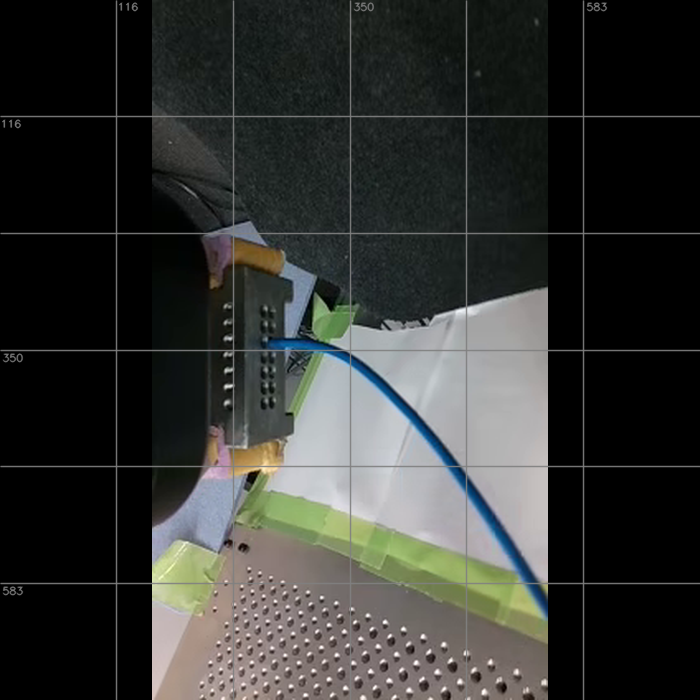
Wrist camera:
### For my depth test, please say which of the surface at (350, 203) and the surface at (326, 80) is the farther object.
surface at (350, 203)

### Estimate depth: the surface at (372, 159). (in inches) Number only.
19.3

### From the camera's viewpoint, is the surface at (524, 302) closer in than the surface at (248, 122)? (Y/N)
N

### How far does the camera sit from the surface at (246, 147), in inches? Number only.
20.3

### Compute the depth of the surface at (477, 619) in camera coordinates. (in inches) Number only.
15.6

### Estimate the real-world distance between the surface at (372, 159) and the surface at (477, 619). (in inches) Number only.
16.5

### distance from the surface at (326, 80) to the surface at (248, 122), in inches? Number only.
3.6

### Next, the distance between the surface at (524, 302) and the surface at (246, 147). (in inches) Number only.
13.7

